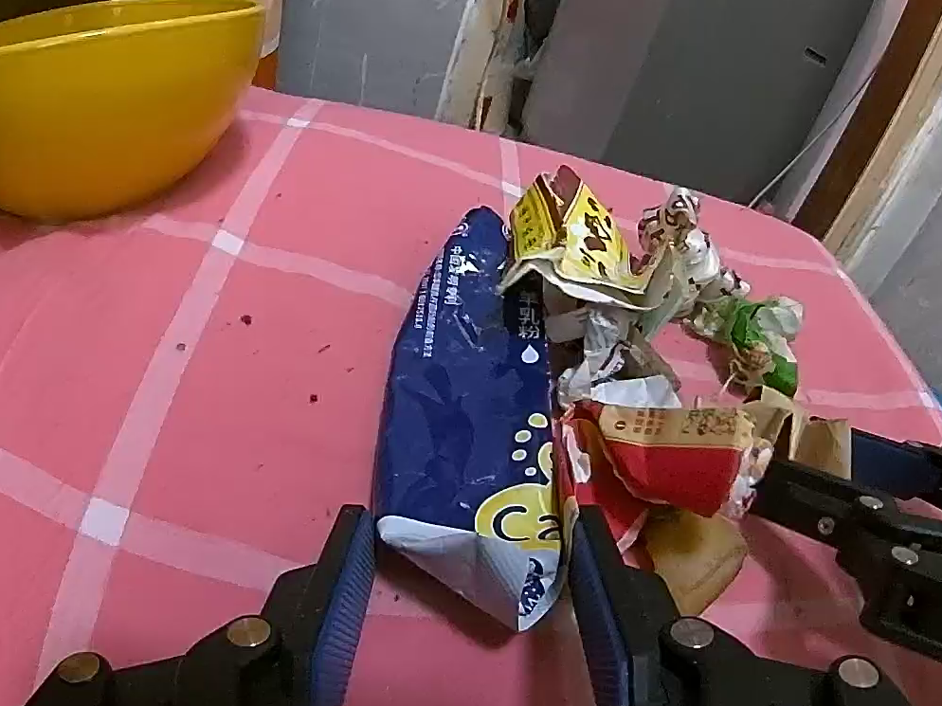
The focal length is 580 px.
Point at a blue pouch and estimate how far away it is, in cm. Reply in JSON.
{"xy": [463, 494], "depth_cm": 12.5}
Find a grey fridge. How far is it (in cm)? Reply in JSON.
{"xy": [711, 14], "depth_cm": 86.9}
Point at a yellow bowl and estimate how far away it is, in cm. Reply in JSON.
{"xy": [63, 113], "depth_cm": 12.2}
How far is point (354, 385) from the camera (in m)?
0.155
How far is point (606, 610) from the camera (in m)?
0.086
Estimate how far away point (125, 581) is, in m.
0.097
